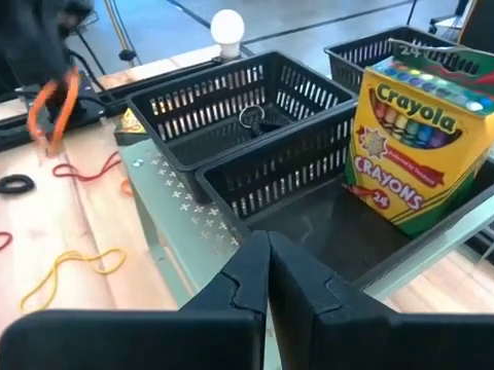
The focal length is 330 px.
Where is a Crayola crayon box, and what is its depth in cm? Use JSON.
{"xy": [440, 91], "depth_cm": 16.8}
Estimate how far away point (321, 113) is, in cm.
24.2
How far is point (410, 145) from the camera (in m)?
0.192
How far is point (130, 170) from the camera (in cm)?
29.1
